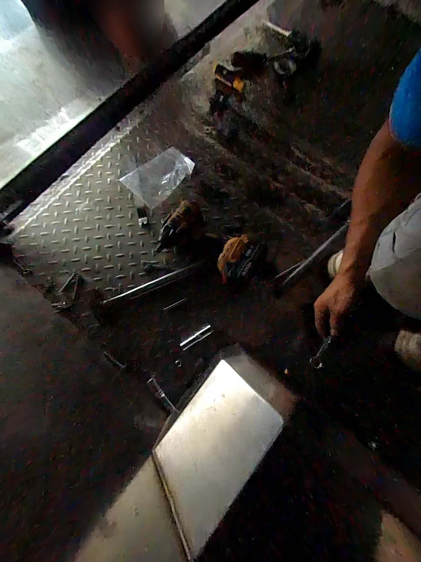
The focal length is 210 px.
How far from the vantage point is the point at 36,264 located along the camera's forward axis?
0.511m

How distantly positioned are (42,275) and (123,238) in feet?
0.688

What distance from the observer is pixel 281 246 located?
0.544 metres

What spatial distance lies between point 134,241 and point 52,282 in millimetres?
215

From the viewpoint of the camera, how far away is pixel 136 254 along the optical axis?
0.517 metres

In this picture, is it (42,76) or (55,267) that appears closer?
(55,267)

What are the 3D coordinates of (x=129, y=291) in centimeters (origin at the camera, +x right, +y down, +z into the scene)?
(-18.9, 2.5, 48.2)

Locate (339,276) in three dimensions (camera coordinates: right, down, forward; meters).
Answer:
(0.245, -0.009, 0.390)

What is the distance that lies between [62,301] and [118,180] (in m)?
0.353

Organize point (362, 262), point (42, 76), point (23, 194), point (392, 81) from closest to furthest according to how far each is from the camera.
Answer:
point (362, 262), point (392, 81), point (23, 194), point (42, 76)

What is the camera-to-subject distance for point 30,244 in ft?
1.745

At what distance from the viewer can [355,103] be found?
0.487 m

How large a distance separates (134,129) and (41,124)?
13.22 inches

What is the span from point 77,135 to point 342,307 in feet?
2.877

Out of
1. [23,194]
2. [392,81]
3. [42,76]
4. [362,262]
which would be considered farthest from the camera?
[42,76]

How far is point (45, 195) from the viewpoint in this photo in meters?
0.587

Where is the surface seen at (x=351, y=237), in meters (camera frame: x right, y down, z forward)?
(0.254, -0.078, 0.371)

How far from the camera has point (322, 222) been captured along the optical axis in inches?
21.51

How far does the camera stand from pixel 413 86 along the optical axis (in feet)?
0.808

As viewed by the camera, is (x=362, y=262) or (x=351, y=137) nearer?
(x=362, y=262)

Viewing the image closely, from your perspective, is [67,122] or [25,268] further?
[67,122]

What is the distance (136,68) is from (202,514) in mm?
948

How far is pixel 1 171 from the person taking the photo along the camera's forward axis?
601 mm
